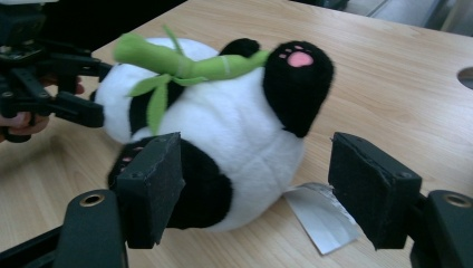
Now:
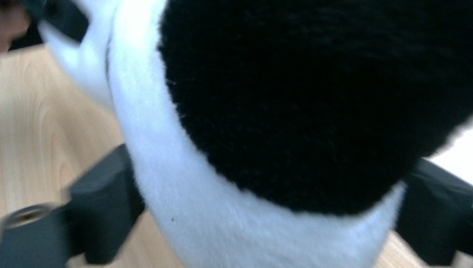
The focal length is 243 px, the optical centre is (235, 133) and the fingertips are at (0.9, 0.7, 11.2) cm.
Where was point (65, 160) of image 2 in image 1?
[76, 168]
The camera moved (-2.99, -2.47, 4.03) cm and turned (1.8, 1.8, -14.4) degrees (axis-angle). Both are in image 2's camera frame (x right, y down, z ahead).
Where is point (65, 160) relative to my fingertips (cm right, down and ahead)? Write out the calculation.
Match in image 1: (76, 168)
Lens distortion: small
With the camera's turn undone = (76, 168) rotated by (-1.8, -1.8, 14.4) degrees = (60, 134)
Disparity in y = 134 − 160 = -26 px
Pixels from centre = 134 − 133 = 1 px
Depth = (focal length × move down − pixels from centre × move ahead) ÷ disparity = (243 × (-2.47) − 1 × 4.03) ÷ (-26) = (-600.21 − 4.03) ÷ (-26) = -604.24 ÷ (-26) = 23.2 cm
Right of the camera ≈ -16.4 cm
Down from the camera ≈ 2.6 cm
From the fingertips = (right, down, depth) − fingertips = (-16.4, 2.6, 23.2) − (0.9, 0.7, 11.2) = (-17.3, 1.9, 12.0) cm
Is that point where the fingertips would close? no
